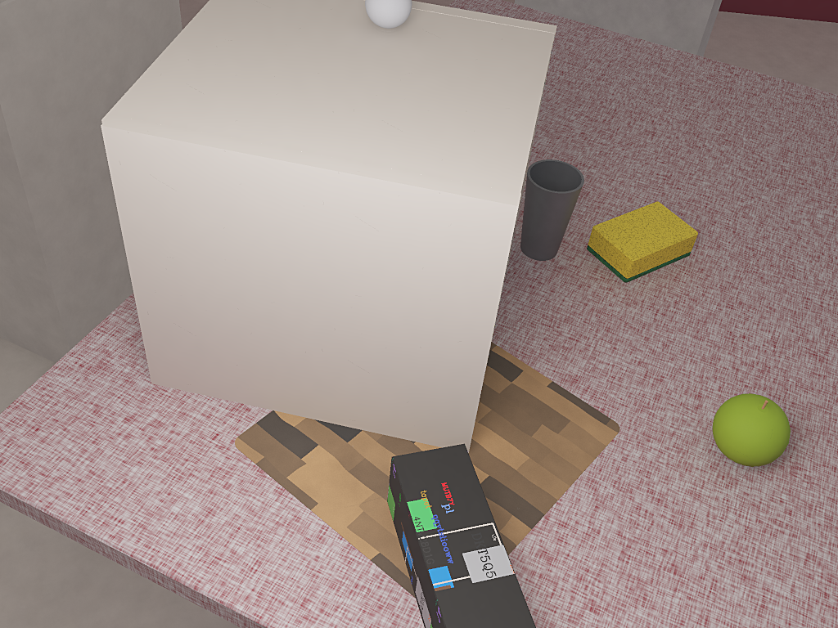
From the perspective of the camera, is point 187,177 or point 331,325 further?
point 331,325

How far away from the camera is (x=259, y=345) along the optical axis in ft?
2.61

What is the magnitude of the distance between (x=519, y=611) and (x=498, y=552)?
50mm

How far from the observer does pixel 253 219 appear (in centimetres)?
69.4

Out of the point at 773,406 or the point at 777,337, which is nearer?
the point at 773,406

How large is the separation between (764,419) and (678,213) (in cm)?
40.2

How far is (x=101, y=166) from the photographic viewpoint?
6.071ft

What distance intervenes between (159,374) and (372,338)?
0.24 m

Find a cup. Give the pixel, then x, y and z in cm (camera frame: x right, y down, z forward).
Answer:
(548, 207), at (14.6, -12.0, 98.9)

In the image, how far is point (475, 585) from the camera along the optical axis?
0.67 meters

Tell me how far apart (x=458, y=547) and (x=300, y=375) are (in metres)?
0.23

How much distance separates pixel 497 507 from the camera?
79.8cm

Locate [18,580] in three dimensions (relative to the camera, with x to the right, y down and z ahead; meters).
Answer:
(-0.759, 0.506, 1.662)

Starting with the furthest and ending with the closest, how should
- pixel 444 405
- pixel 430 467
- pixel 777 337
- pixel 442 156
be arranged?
pixel 777 337, pixel 444 405, pixel 430 467, pixel 442 156

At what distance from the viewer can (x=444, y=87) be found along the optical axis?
74.5 cm

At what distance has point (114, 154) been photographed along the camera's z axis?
26.71 inches

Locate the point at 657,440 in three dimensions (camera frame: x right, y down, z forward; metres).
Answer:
(0.236, 0.125, 0.870)

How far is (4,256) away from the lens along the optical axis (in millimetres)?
1853
